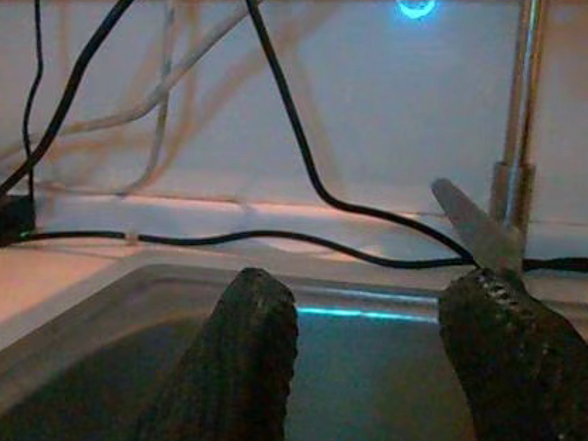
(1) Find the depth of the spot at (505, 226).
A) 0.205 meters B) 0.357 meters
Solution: B) 0.357 meters
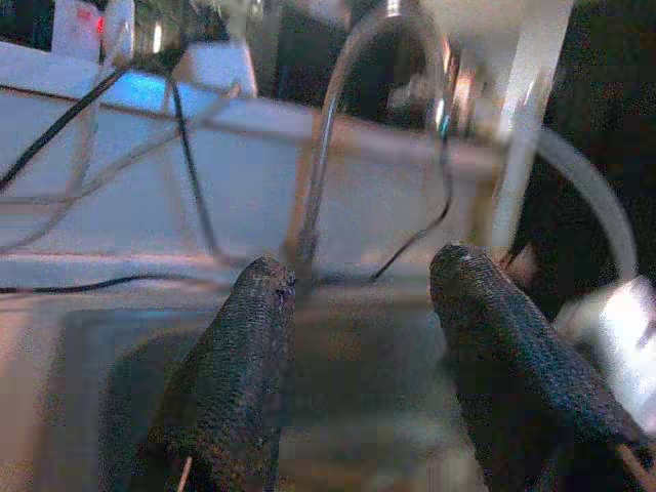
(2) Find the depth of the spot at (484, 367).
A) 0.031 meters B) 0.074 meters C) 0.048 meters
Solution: B) 0.074 meters
